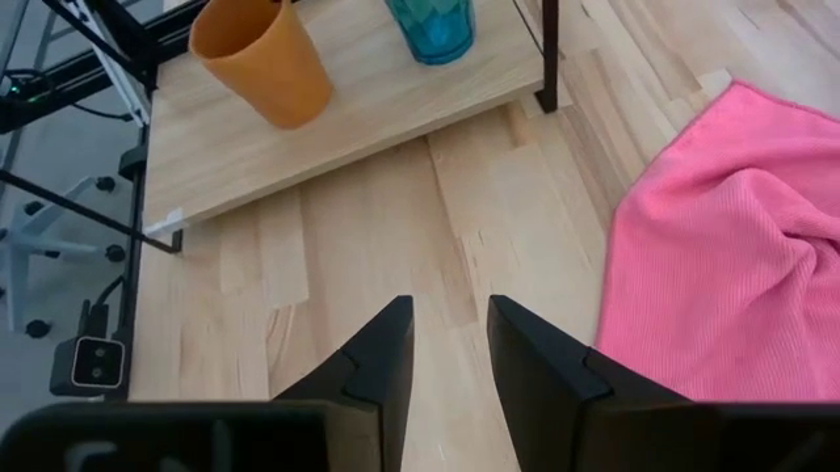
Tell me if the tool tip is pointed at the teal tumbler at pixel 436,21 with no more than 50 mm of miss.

nope

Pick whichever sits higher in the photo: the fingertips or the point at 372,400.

the fingertips

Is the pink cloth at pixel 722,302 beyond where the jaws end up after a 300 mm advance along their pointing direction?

nope

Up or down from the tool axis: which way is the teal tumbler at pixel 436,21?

up

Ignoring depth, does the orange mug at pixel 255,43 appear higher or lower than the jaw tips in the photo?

higher

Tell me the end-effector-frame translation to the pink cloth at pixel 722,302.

right by 183 mm, down by 74 mm, forward by 139 mm

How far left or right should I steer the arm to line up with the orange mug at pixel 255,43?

left by 130 mm

